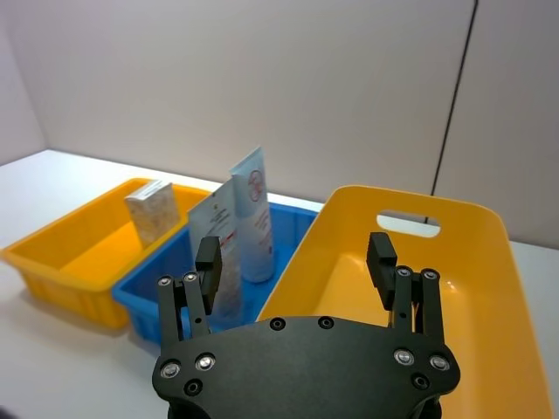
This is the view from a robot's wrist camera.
Q1. Length of the straight line joining the large yellow bin at <472, 261> and the point at <431, 309> in millimeters?
A1. 296 millimeters

Q2. What's the distance to the large yellow bin at <472, 261> from the camera position in millimeters?
A2. 391 millimeters

Q3. What's the z-distance of the point at <431, 309> from the camera in millimeters?
A3. 141 millimeters

Q4. Is the distance from the camera to the point at <541, 261> greater than the distance to the point at <483, 358>?
A4. yes

